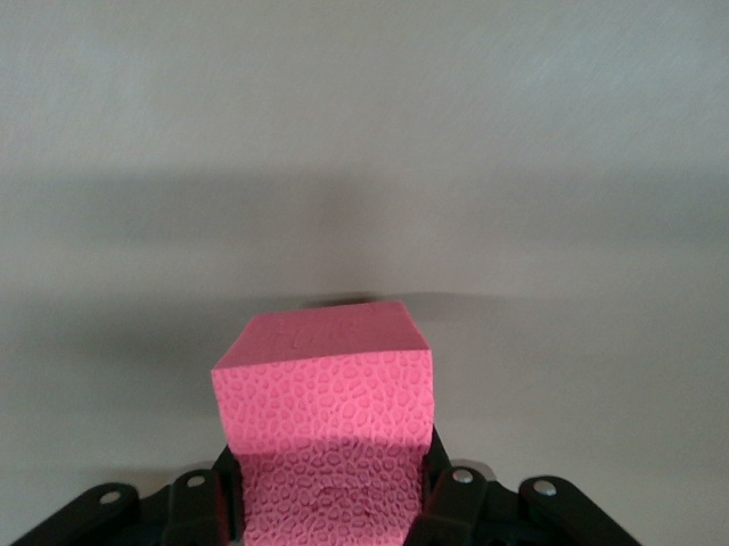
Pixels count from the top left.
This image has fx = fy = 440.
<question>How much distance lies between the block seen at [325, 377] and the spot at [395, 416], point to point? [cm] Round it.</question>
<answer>Around 2 centimeters, point to point.</answer>
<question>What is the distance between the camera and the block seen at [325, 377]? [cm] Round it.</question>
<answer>Estimated at 12 centimeters.</answer>
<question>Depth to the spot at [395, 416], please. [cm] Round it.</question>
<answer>Depth: 12 centimeters.</answer>
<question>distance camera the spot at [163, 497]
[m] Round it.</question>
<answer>0.11 meters.</answer>
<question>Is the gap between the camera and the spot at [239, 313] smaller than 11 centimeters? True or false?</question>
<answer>false</answer>
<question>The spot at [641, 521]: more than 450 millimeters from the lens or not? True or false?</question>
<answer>false</answer>
